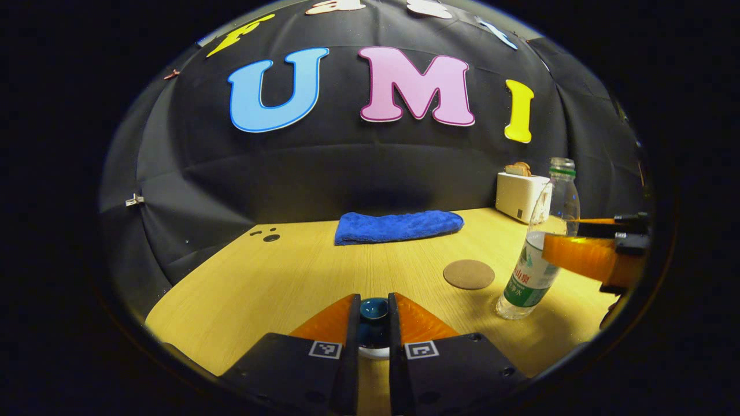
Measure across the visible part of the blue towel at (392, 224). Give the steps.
Actual span: about 33.1 cm
Opposite edges: (337, 229), (462, 220)
Apparent span = sqrt((462 - 337)^2 + (229 - 220)^2) = 125 px
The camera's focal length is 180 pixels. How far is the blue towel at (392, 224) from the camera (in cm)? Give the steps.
Distance from the camera = focal length * actual span / apparent span = 180 * 33.1 / 125 = 47.7 cm
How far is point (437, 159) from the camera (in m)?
0.503
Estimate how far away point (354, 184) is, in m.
0.533
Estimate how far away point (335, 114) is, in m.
0.432
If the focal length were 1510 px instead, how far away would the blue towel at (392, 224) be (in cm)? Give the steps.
Distance from the camera = focal length * actual span / apparent span = 1510 * 33.1 / 125 = 399.8 cm
